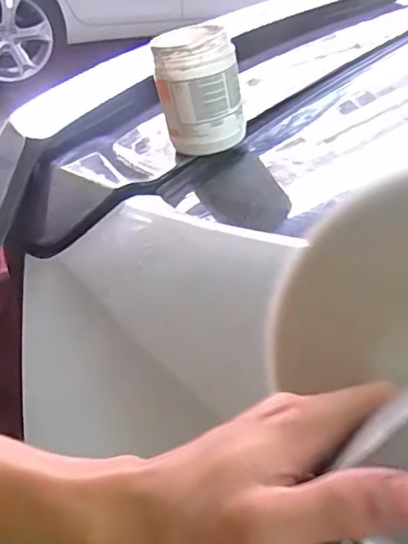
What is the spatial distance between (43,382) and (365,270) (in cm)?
43.2

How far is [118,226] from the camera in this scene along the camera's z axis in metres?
0.604

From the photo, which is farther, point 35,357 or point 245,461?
point 35,357

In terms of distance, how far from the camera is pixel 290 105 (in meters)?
0.828

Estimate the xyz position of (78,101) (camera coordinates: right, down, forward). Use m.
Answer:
(-0.216, -0.295, 0.996)

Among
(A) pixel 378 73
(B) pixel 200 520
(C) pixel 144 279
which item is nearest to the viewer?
(B) pixel 200 520

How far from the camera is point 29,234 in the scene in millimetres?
698

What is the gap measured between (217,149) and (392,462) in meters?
0.547

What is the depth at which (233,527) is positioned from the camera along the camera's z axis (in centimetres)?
21.7

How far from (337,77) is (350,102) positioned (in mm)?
123

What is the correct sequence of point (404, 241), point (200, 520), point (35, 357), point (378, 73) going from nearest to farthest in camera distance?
point (200, 520)
point (404, 241)
point (35, 357)
point (378, 73)

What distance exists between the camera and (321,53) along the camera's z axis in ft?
4.865

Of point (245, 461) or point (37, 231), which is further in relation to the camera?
point (37, 231)

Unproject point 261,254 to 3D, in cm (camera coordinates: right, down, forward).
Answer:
(4.9, -1.5, 49.7)

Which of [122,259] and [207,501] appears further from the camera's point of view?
[122,259]

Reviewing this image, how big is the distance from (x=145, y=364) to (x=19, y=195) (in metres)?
0.305

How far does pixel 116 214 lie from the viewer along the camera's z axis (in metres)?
0.626

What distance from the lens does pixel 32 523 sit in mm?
266

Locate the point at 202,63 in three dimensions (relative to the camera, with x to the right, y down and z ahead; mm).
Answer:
(-1, -237, 650)

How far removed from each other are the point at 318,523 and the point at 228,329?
0.333 meters

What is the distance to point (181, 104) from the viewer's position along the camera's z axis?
67.3 centimetres

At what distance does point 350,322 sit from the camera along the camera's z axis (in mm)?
308

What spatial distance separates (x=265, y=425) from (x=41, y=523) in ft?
0.353
